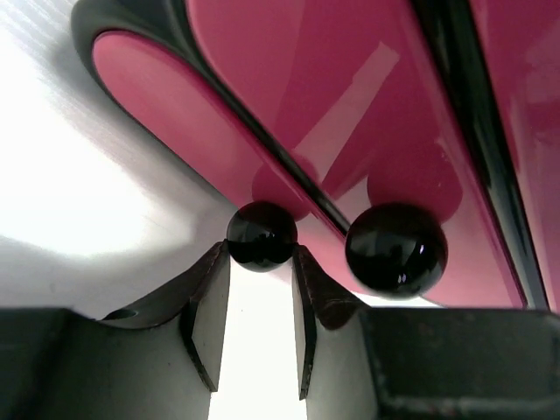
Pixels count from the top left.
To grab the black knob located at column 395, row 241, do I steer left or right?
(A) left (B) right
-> (B) right
